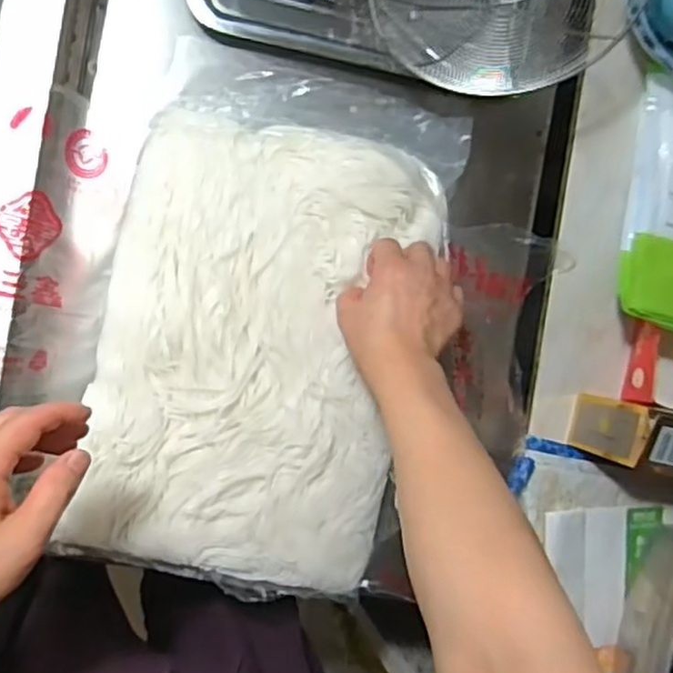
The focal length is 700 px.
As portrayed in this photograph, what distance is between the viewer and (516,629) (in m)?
0.334

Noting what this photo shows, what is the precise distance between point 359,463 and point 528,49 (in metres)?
0.385

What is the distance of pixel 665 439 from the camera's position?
55.8 cm

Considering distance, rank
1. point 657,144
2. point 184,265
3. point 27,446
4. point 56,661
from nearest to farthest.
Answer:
1. point 27,446
2. point 56,661
3. point 184,265
4. point 657,144

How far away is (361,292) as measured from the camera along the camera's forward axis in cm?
52.8

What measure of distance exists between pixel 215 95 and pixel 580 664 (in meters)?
0.463

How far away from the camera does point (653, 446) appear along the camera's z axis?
1.835 feet

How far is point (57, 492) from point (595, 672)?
0.268m

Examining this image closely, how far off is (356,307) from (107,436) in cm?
22.0

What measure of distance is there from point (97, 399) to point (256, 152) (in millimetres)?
236

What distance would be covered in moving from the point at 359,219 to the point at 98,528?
1.068 ft

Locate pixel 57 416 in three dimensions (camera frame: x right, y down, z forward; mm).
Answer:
(-158, 45, 373)

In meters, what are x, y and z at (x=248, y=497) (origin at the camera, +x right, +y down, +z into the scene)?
(-0.075, 0.130, 0.560)

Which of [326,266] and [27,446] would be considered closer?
[27,446]

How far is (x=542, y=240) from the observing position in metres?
0.635

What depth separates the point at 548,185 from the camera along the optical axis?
646mm

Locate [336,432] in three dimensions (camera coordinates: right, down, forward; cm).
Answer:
(-0.4, 7.8, 57.6)

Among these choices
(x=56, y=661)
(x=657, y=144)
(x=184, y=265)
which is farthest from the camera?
(x=657, y=144)

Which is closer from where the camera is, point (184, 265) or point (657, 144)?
point (184, 265)

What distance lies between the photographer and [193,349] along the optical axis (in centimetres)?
55.0

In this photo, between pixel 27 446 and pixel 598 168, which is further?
pixel 598 168

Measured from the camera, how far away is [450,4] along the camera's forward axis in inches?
24.41

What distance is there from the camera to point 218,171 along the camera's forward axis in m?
0.545
